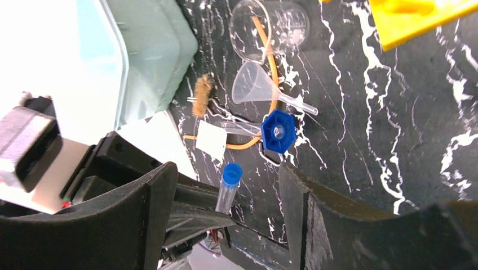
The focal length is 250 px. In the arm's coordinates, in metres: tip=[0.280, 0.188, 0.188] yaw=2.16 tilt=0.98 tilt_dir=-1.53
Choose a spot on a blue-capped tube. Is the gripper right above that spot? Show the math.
Blue-capped tube: pixel (233, 171)
Where the gripper would land: (362, 111)
Gap right in the picture ≈ -0.008 m
Gap up in the picture ≈ -0.012 m
Picture right, in the arm's axes = (cos(yaw), sin(yaw)) = (cos(2.16), sin(2.16)) = (-0.556, 0.831)
Picture up, in the arm's axes = (-sin(yaw), cos(yaw)) = (-0.831, -0.556)
Move = gap right · picture right + gap up · picture up = -0.008 · (-0.556, 0.831) + (-0.012) · (-0.831, -0.556) = (0.014, 0.000) m
New position = tip + move = (0.280, 0.188) + (0.014, 0.000) = (0.294, 0.188) m
Distance to move = √(0.014² + 0.000²) = 0.014 m
Lined up (within 0.02 m)? 0.014 < 0.02, so yes
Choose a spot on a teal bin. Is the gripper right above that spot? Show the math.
Teal bin: pixel (151, 27)
Where the gripper would land: (362, 111)
Gap right in the picture ≈ -0.296 m
Gap up in the picture ≈ 0.076 m
Picture right, in the arm's axes = (cos(yaw), sin(yaw)) = (cos(2.16), sin(2.16)) = (-0.556, 0.831)
Picture up, in the arm's axes = (-sin(yaw), cos(yaw)) = (-0.831, -0.556)
Move = gap right · picture right + gap up · picture up = -0.296 · (-0.556, 0.831) + 0.076 · (-0.831, -0.556) = (0.101, -0.288) m
New position = tip + move = (0.280, 0.188) + (0.101, -0.288) = (0.381, -0.100) m
Distance to move = √(0.101² + (-0.288)²) = 0.305 m
Lined up (within 0.02 m)? 0.305 ≥ 0.02, so no
